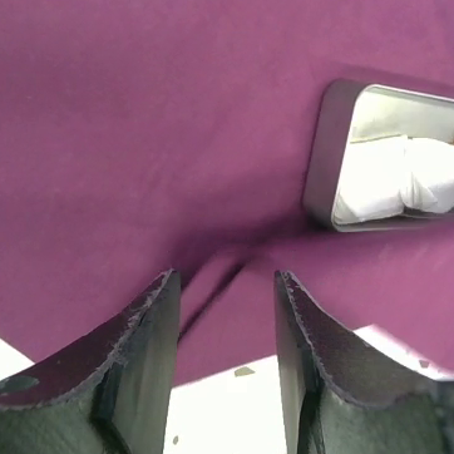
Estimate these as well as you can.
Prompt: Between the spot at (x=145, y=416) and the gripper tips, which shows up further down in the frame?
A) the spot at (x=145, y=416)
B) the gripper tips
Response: A

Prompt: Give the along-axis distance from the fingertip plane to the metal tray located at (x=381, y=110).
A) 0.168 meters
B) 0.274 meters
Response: A

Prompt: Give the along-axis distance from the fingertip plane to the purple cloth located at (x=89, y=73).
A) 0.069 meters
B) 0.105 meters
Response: B

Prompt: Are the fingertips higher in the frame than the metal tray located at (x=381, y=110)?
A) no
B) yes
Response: A

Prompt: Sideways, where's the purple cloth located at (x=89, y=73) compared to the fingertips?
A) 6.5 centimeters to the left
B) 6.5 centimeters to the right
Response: A

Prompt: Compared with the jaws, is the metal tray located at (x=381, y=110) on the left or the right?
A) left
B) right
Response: B

